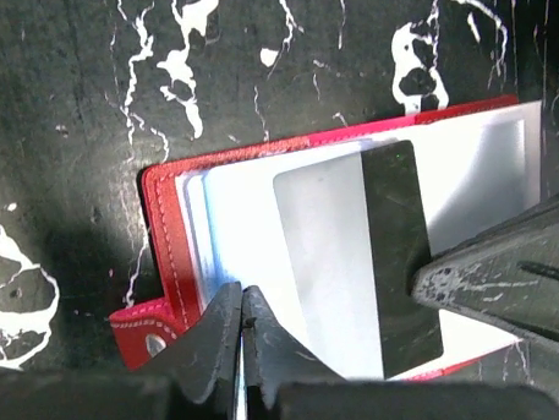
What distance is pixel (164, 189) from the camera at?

Approx. 144 millimetres

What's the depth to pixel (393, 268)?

Approx. 175 millimetres

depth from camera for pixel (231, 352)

Approx. 90 millimetres

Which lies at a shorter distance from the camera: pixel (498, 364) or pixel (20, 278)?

Pixel (20, 278)

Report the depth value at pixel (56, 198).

Approx. 134 millimetres

